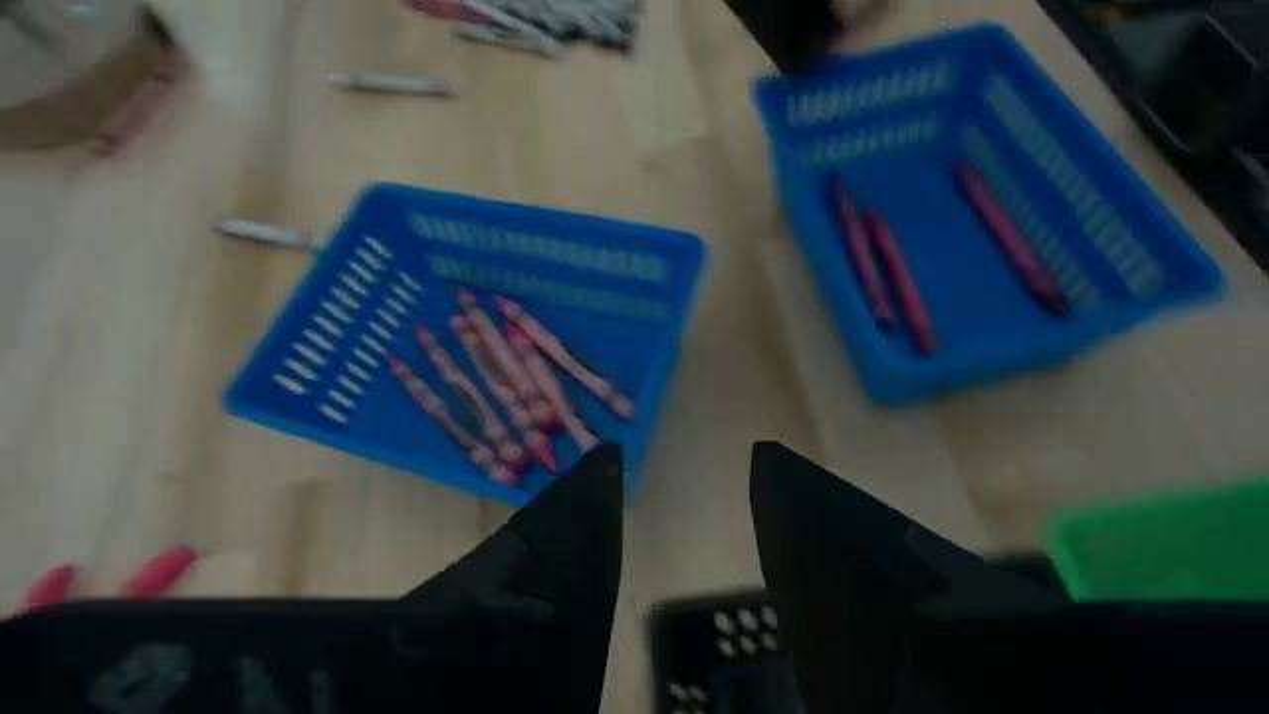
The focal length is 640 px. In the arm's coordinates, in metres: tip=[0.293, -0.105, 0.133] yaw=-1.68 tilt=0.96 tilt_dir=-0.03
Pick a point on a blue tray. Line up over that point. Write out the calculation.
Blue tray: at (601, 274)
Where the gripper would land: (713, 604)
Gap right in the image ~ -0.037 m
Gap up in the image ~ 0.135 m
Image right, in the arm's axes = (cos(yaw), sin(yaw)) = (cos(-1.68), sin(-1.68)) = (-0.109, -0.994)
Image up, in the arm's axes = (-sin(yaw), cos(yaw)) = (0.994, -0.109)
Move = gap right * image right + gap up * image up = -0.037 * (-0.109, -0.994) + 0.135 * (0.994, -0.109) = (0.138, 0.022) m
New position = tip + move = (0.293, -0.105) + (0.138, 0.022) = (0.431, -0.083) m
Distance to move = sqrt(0.138**2 + 0.022**2) = 0.140 m
Lined up before moving (within 0.02 m)? 0.140 >= 0.02, so no
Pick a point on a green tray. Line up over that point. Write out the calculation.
Green tray: at (1170, 546)
Where the gripper would land: (713, 604)
Gap right in the image ~ 0.140 m
Gap up in the image ~ 0.017 m
Image right, in the arm's axes = (cos(yaw), sin(yaw)) = (cos(-1.68), sin(-1.68)) = (-0.109, -0.994)
Image up, in the arm's axes = (-sin(yaw), cos(yaw)) = (0.994, -0.109)
Move = gap right * image right + gap up * image up = 0.140 * (-0.109, -0.994) + 0.017 * (0.994, -0.109) = (0.002, -0.141) m
New position = tip + move = (0.293, -0.105) + (0.002, -0.141) = (0.295, -0.246) m
Distance to move = sqrt(0.002**2 + (-0.141)**2) = 0.141 m
Lined up before moving (within 0.02 m)? 0.141 >= 0.02, so no
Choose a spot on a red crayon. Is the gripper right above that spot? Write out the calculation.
Red crayon: at (1020, 254)
Where the gripper would land: (713, 604)
Gap right in the image ~ 0.139 m
Gap up in the image ~ 0.146 m
Image right, in the arm's axes = (cos(yaw), sin(yaw)) = (cos(-1.68), sin(-1.68)) = (-0.109, -0.994)
Image up, in the arm's axes = (-sin(yaw), cos(yaw)) = (0.994, -0.109)
Move = gap right * image right + gap up * image up = 0.139 * (-0.109, -0.994) + 0.146 * (0.994, -0.109) = (0.130, -0.154) m
New position = tip + move = (0.293, -0.105) + (0.130, -0.154) = (0.423, -0.259) m
Distance to move = sqrt(0.130**2 + (-0.154)**2) = 0.202 m
Lined up (within 0.02 m)? 0.202 >= 0.02, so no
